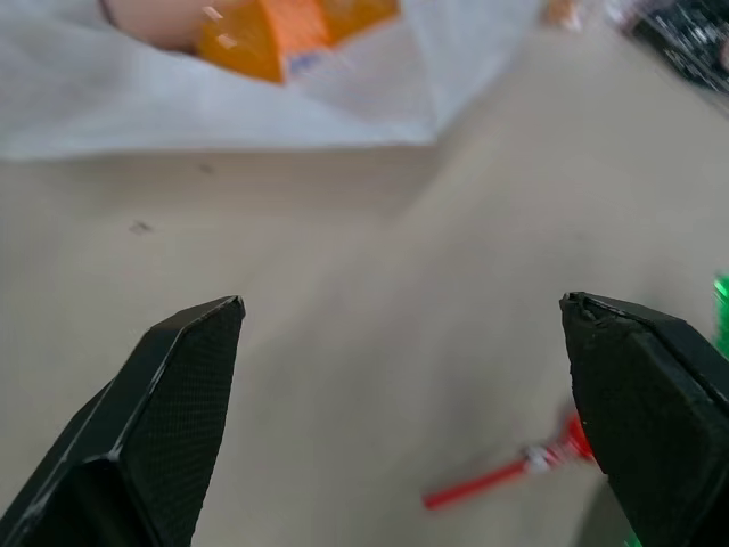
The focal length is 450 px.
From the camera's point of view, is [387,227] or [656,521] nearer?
[656,521]

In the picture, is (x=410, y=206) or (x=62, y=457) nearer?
(x=62, y=457)

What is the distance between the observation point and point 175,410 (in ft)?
0.218

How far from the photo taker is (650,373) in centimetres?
6.7

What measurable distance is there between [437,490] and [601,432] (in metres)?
0.082

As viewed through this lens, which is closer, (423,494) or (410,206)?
(423,494)

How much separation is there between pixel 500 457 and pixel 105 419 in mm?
133

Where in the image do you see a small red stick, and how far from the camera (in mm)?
(491,483), 149 mm

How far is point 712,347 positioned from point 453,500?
0.103m

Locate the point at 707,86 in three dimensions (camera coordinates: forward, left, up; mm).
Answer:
(353, -278, 149)

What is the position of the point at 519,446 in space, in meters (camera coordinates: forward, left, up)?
(0.155, -0.056, -0.060)

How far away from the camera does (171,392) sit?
66 mm

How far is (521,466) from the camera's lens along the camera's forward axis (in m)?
0.152

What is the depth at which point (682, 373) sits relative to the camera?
0.064 m

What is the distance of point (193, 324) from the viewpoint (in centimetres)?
7.7

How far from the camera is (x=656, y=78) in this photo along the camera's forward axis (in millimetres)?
358

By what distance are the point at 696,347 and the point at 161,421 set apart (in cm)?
7.9

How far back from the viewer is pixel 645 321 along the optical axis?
7.4cm
